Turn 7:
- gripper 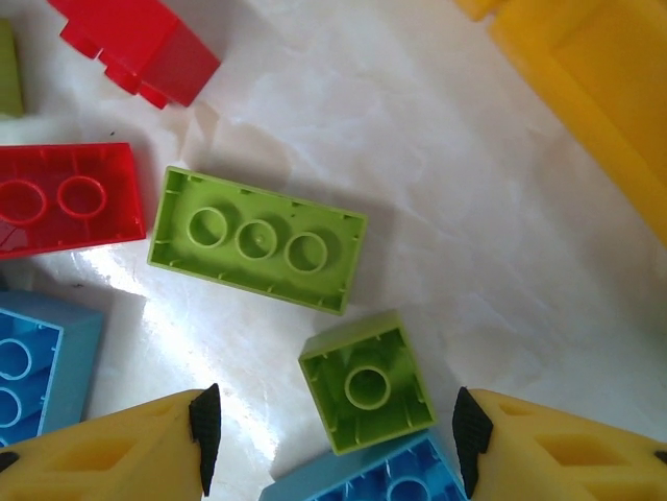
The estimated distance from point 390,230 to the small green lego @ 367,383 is 5.0 centimeters.
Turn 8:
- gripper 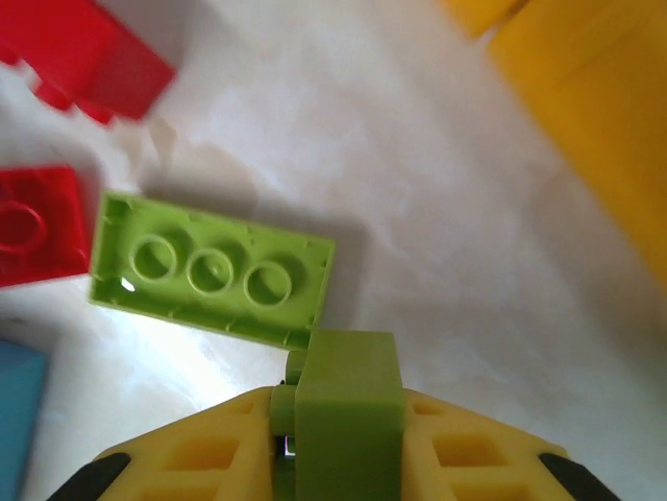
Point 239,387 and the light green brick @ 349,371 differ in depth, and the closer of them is the light green brick @ 349,371.
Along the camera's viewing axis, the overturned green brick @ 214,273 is 11.8 centimeters out.
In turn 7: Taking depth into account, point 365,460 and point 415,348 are 3.9 centimeters apart.
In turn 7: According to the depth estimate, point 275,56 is 13.4 centimeters from the camera.
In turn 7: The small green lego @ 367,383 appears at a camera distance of 12.9 centimeters.
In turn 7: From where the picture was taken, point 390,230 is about 13.6 centimeters away.
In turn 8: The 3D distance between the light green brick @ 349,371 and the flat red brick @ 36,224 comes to 9.7 centimeters.
